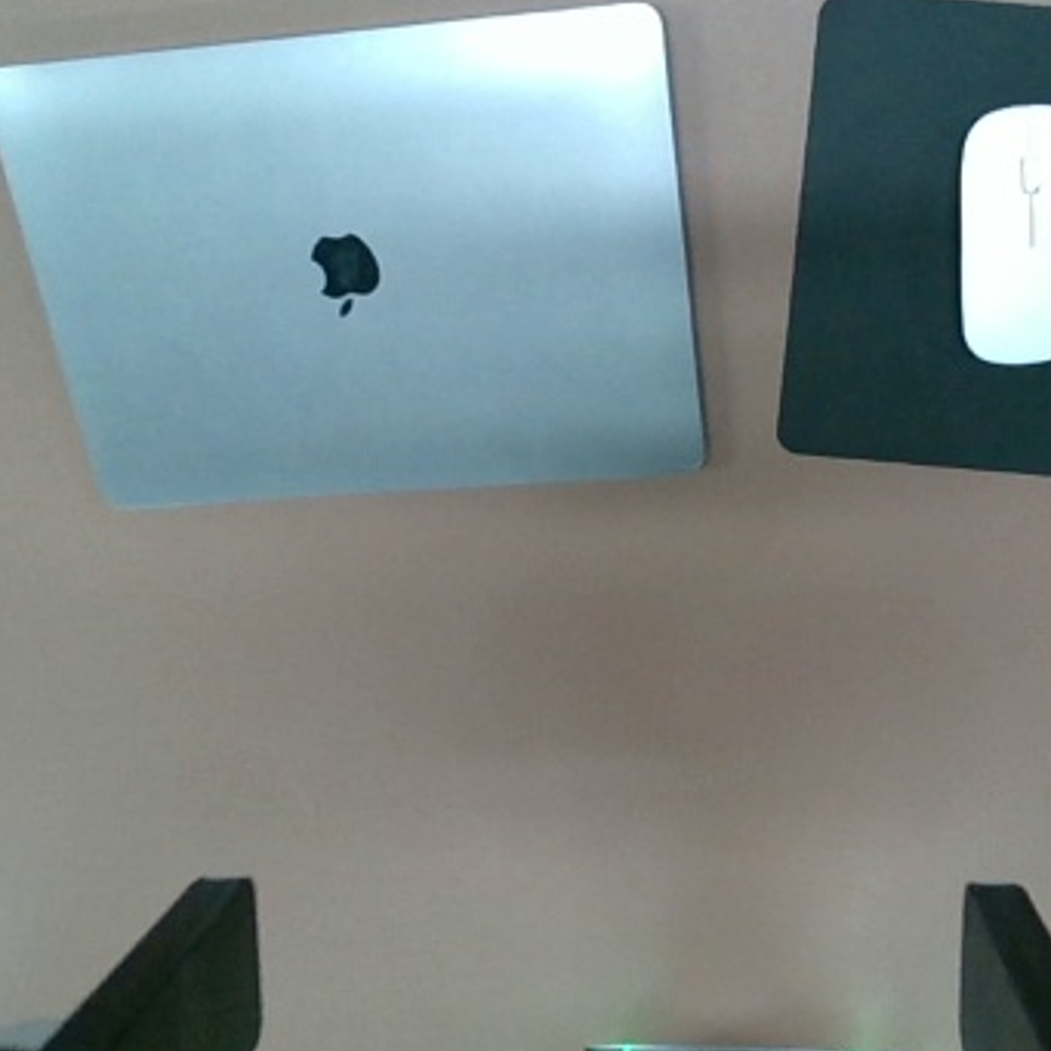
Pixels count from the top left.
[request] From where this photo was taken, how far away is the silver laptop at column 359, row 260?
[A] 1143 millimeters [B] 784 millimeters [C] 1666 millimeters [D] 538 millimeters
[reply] [D]
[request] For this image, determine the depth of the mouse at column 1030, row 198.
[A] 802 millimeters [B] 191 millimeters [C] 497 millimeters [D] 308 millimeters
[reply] [C]
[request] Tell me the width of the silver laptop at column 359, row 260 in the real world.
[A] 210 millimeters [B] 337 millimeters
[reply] [A]
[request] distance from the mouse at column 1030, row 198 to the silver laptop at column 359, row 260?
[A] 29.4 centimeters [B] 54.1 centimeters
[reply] [A]
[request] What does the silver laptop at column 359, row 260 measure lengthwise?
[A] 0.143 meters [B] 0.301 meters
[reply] [B]
